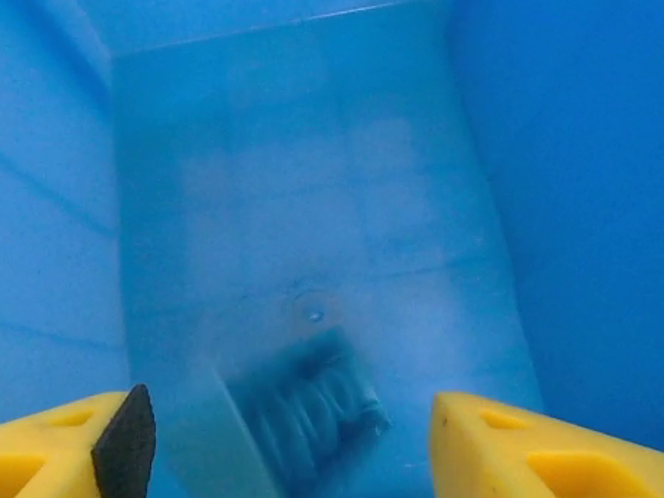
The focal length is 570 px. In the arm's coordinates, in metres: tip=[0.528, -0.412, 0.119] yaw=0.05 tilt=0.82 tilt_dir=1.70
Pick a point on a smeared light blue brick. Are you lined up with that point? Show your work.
Smeared light blue brick: at (307, 409)
Spot straight below the gripper: (309, 428)
Gap right in the picture ≈ 0.000 m
Gap up in the picture ≈ 0.005 m
Picture right, in the arm's axes = (cos(yaw), sin(yaw)) = (cos(0.05), sin(0.05)) = (0.999, 0.050)
Picture up, in the arm's axes = (-sin(yaw), cos(yaw)) = (-0.050, 0.999)
Move = gap right × picture right + gap up × picture up = 0.000 × (0.999, 0.050) + 0.005 × (-0.050, 0.999) = (0.000, 0.005) m
Goal = tip + move = (0.528, -0.412) + (0.000, 0.005) = (0.528, -0.407) m
Distance to move = √(0.000² + 0.005²) = 0.005 m
Lined up (within 0.02 m)? 0.005 < 0.02, so yes
